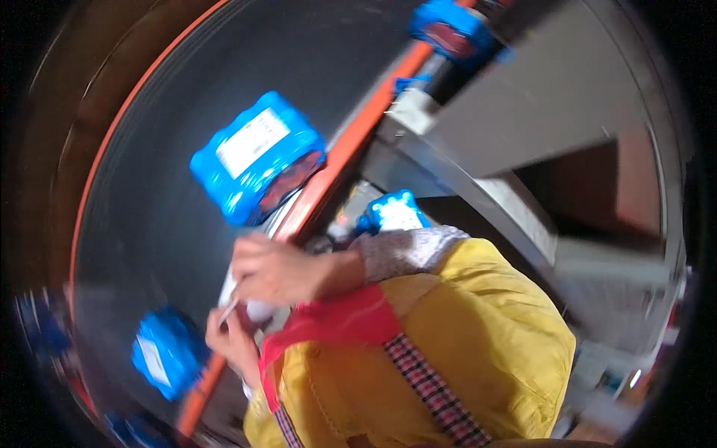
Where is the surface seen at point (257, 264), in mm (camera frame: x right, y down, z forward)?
(-107, 56, 238)

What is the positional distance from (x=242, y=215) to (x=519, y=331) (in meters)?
0.446

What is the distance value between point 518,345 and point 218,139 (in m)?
0.531

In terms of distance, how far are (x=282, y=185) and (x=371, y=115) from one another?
29.8cm

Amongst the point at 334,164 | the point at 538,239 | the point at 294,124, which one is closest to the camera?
the point at 294,124

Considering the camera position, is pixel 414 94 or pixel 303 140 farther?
pixel 414 94

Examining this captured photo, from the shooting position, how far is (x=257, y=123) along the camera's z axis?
38.6cm

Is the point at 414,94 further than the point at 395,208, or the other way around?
the point at 395,208

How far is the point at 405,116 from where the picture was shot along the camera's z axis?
558 mm

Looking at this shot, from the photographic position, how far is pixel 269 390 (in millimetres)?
211

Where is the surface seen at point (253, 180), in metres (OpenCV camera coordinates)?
(-0.176, -0.061, 0.379)

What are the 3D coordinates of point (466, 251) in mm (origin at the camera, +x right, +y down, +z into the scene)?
(136, 44, 249)

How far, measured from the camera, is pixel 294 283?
0.810ft

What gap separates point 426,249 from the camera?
1.027 ft

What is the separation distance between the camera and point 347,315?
0.807ft

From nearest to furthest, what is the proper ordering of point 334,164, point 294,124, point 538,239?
point 294,124
point 334,164
point 538,239

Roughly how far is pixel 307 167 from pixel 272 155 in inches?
3.21

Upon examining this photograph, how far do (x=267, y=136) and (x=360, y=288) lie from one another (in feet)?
1.002

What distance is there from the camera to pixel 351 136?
0.549 m

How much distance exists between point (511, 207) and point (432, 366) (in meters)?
0.661

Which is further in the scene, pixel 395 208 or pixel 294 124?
pixel 395 208

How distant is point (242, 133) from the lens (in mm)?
382

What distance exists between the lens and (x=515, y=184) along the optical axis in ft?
1.961
